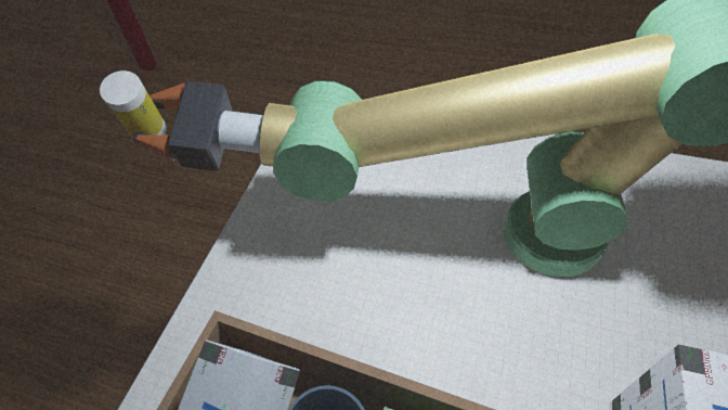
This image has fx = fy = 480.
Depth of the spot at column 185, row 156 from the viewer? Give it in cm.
58.3
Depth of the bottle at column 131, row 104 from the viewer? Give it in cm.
54.0
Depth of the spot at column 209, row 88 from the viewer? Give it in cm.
59.1
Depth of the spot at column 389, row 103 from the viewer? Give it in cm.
54.3
